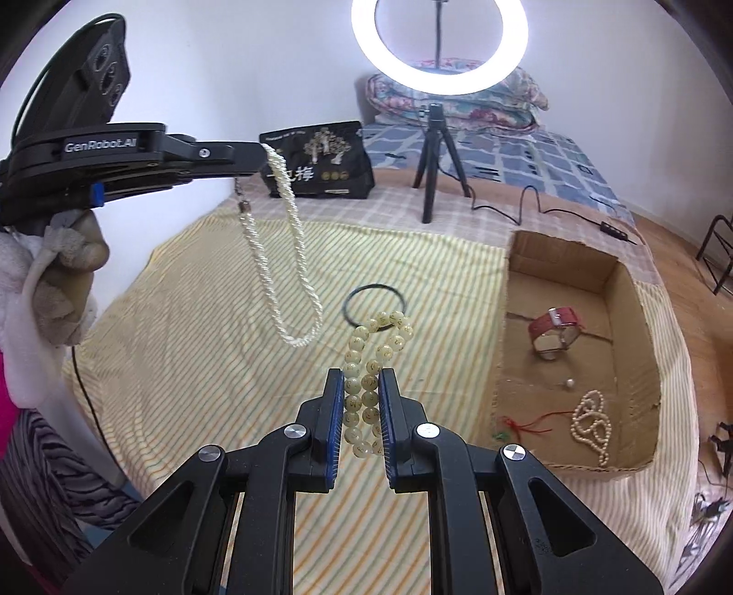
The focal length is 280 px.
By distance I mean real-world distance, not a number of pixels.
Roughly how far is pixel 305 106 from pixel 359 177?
0.515 m

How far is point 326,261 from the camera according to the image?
389 mm

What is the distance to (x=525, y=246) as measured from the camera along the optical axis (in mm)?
300

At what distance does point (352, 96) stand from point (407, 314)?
42.64 inches

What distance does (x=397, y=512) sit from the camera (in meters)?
0.175

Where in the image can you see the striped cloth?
(220, 284)

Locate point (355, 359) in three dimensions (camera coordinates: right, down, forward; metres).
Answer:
(-0.002, 0.024, 0.122)

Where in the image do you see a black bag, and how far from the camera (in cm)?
(316, 160), 49.3 cm

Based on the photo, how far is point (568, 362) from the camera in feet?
0.757

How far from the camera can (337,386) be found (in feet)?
0.336

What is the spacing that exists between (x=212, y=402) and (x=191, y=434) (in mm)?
44

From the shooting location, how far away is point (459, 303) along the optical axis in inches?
12.17

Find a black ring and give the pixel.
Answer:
(376, 305)

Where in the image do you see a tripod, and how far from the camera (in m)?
(433,151), 0.396 m

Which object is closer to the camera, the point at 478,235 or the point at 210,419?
the point at 210,419

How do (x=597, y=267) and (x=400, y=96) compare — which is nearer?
(x=597, y=267)

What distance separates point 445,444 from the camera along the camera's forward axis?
0.070m

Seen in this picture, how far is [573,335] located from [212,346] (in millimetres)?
406

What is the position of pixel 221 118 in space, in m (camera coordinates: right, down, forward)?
(-0.333, -0.446, 0.505)

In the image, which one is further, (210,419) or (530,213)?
(530,213)

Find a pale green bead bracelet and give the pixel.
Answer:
(374,362)

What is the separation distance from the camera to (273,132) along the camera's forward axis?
48.3cm

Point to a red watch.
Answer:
[557, 327]
